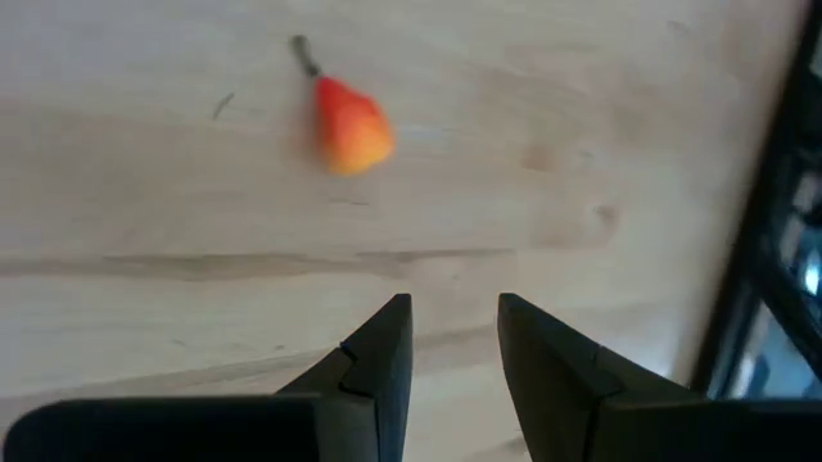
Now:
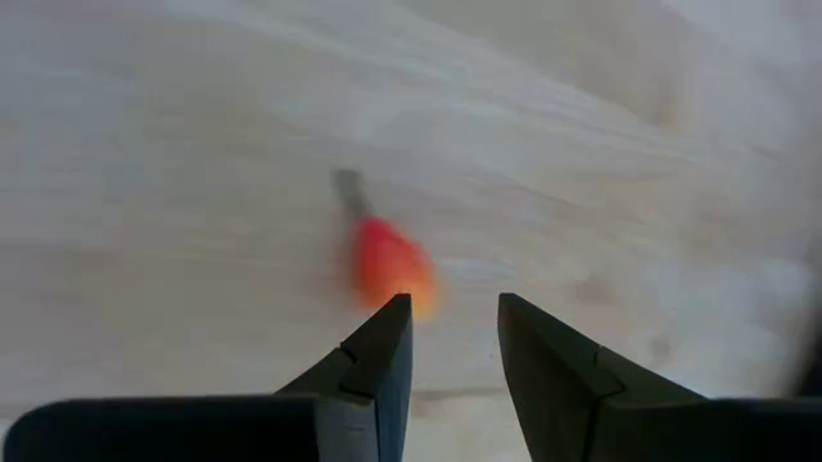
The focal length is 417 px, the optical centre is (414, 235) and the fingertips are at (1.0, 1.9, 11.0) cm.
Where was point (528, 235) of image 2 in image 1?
[471, 102]
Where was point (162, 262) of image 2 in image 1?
[138, 128]
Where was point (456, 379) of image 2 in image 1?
[428, 241]
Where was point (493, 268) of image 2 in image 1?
[445, 134]
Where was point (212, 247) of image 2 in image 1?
[184, 113]
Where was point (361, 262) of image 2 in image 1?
[322, 125]
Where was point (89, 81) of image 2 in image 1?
out of view
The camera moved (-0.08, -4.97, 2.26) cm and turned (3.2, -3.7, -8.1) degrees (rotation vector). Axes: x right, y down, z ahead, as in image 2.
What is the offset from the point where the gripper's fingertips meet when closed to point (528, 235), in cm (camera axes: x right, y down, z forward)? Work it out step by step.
In image 1: (471, 102)
Lens distortion: small
Without the rotation = (471, 102) rotated by (-3.2, 3.7, 8.1) degrees = (514, 137)
Parallax in y = 137 - 235 = -98 px
Pixels from centre = 137 - 235 = -98 px
Depth = (focal length * move down - pixels from centre * move ahead) / parallax = (417 * (-4.97) - (-98) * 2.26) / (-98) = (-2072.49 - (-221.48)) / (-98) = -1851.01 / (-98) = 18.9 cm
Right of the camera = (x - centre x) * depth / focal length = (528 - 414) * 18.9 / 417 = 5.2 cm
Down from the camera = (y - centre y) * depth / focal length = (235 - 235) * 18.9 / 417 = 0.0 cm
Offset = (right, down, depth) - fingertips = (5.2, 0.0, 18.9) - (1.0, 1.9, 11.0) = (4.2, -1.9, 7.9) cm
Between the fingers? no
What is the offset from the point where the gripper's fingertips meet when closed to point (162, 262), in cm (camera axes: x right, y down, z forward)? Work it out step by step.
In image 1: (138, 128)
Lens distortion: small
Without the rotation = (138, 128) rotated by (-3.2, 3.7, 8.1) degrees = (194, 122)
Parallax in y = 122 - 262 = -140 px
Pixels from centre = 122 - 235 = -113 px
Depth = (focal length * move down - pixels from centre * move ahead) / parallax = (417 * (-4.97) - (-113) * 2.26) / (-140) = (-2072.49 - (-255.38)) / (-140) = -1817.11 / (-140) = 13.0 cm
Right of the camera = (x - centre x) * depth / focal length = (162 - 414) * 13.0 / 417 = -7.9 cm
Down from the camera = (y - centre y) * depth / focal length = (262 - 235) * 13.0 / 417 = 0.8 cm
Offset = (right, down, depth) - fingertips = (-7.9, 0.8, 13.0) - (1.0, 1.9, 11.0) = (-8.9, -1.1, 2.0) cm
Between the fingers? no
